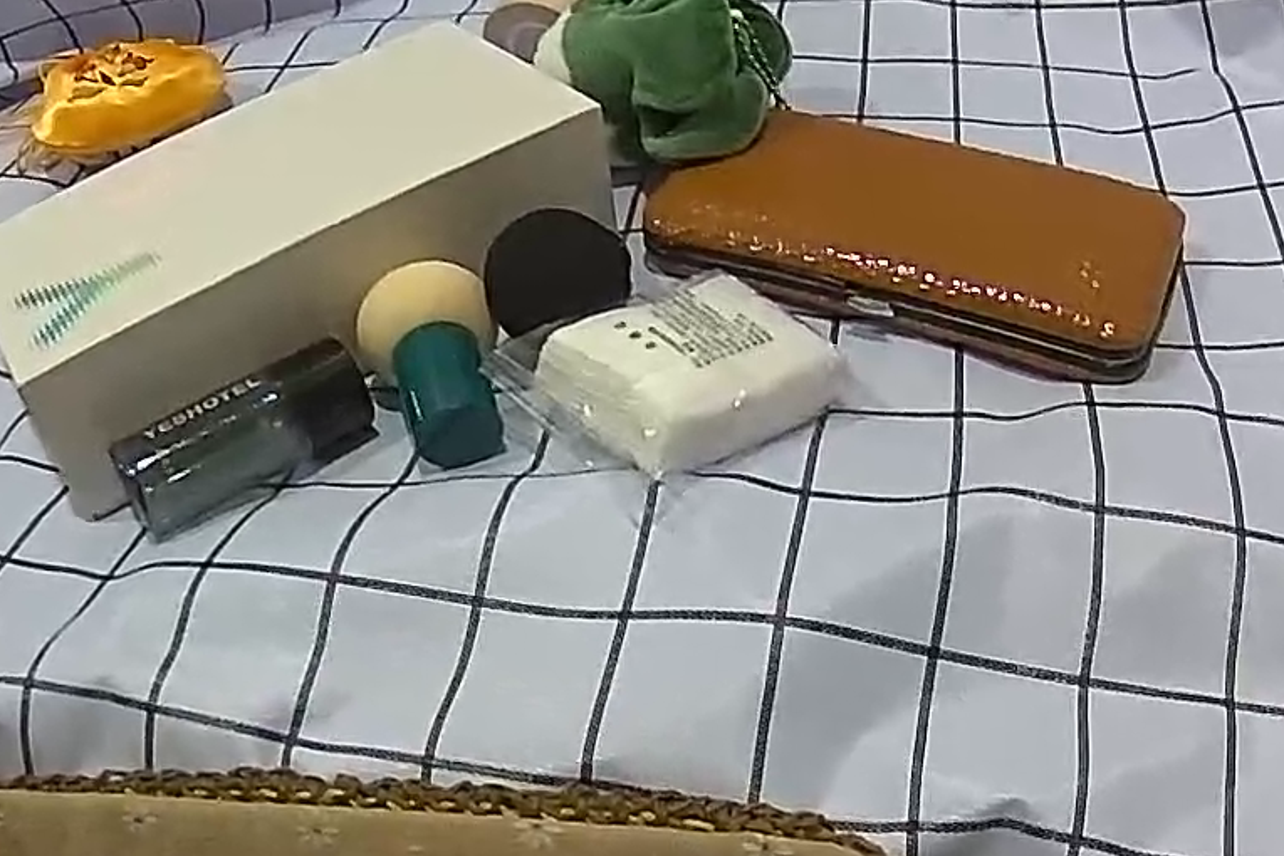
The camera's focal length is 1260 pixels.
1. Given the wrapped white packet and the white box, return the one closer to the camera.
the wrapped white packet
2. What distance separates the green plush at pixel (667, 57) from the orange pouch at pixel (130, 91)? Give it in metres.
around 0.215 m
3. Which is closest to the camera between the checked sheet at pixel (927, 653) and the teal-handled sponge?
the checked sheet
4. Of the dark bottle and the basket, which one is farther from the camera?
the dark bottle
